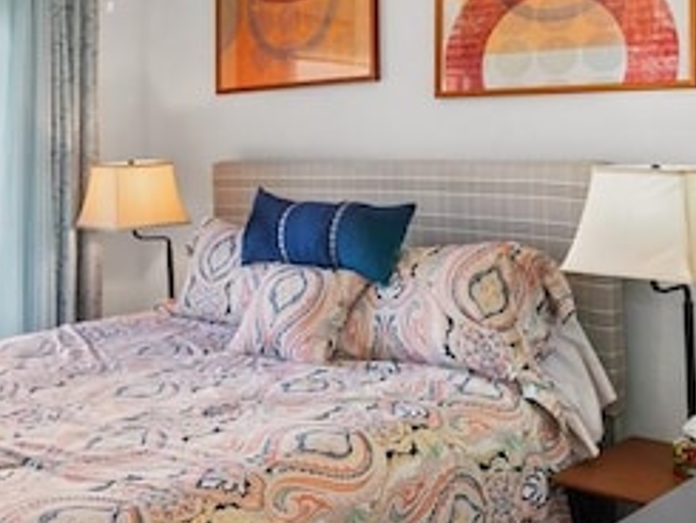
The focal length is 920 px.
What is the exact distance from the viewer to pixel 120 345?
291 cm

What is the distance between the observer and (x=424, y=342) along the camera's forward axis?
8.92 feet

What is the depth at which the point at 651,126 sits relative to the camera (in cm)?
305

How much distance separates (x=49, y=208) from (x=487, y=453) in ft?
7.18

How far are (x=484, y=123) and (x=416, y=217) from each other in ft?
1.25

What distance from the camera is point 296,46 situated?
3801 millimetres

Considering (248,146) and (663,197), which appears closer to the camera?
(663,197)

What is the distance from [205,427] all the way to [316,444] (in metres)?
0.26

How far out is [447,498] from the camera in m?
2.11

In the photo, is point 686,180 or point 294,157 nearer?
point 686,180

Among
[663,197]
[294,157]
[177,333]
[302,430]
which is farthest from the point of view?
[294,157]

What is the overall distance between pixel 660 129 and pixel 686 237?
630 mm

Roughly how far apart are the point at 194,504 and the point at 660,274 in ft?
4.57

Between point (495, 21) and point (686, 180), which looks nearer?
point (686, 180)

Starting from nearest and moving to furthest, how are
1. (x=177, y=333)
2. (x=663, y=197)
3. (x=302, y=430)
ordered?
(x=302, y=430), (x=663, y=197), (x=177, y=333)

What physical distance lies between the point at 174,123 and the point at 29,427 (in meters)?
2.50

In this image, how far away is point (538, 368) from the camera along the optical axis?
8.67ft

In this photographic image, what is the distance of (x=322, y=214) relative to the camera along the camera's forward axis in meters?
3.09

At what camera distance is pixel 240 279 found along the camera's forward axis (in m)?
3.14

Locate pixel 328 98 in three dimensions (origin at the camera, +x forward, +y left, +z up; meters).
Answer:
(3.75, 0.10, 0.64)

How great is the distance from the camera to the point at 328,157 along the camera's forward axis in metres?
3.74

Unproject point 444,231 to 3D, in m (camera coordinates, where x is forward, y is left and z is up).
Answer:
(3.34, -0.30, 0.10)

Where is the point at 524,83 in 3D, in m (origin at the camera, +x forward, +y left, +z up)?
(3.26, -0.54, 0.57)
